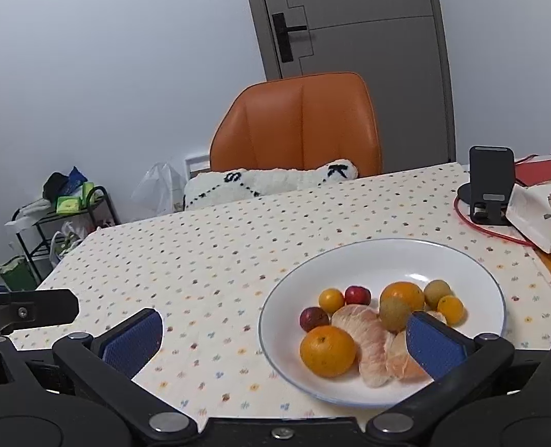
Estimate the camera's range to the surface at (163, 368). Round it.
It's about 0.34 m away.
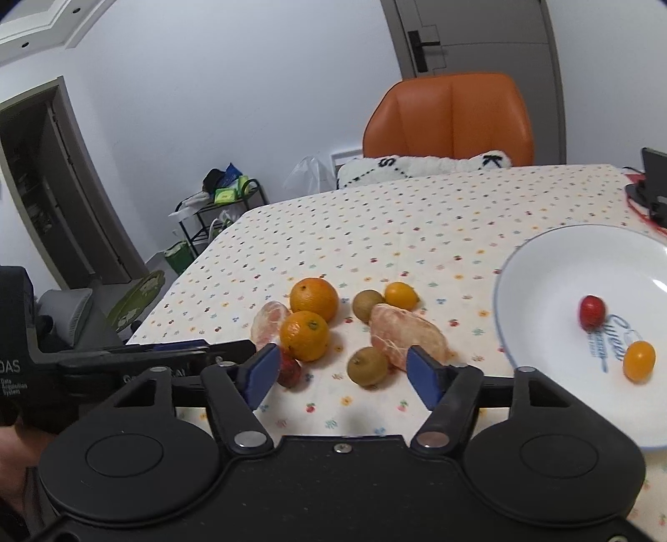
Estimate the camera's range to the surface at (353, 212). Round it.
It's about 0.45 m away.
